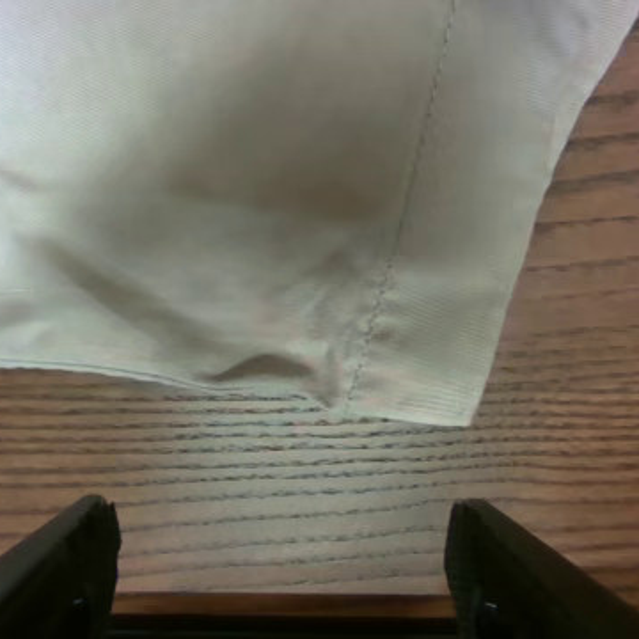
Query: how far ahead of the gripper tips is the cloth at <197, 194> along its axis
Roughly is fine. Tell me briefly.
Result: 0.06m forward.
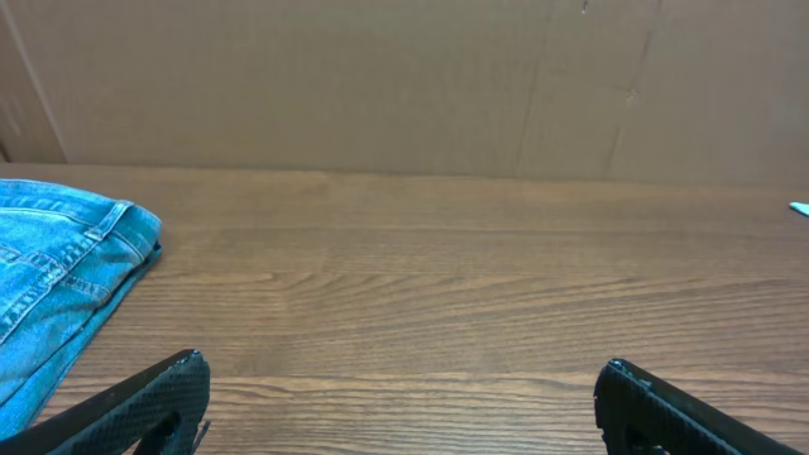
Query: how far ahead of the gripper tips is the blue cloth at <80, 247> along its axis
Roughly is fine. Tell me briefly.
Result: 0.21m forward.
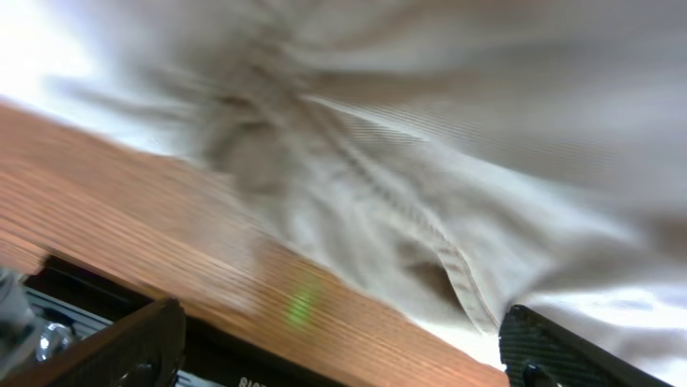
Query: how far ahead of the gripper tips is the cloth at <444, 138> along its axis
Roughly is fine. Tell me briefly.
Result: 0.01m forward.
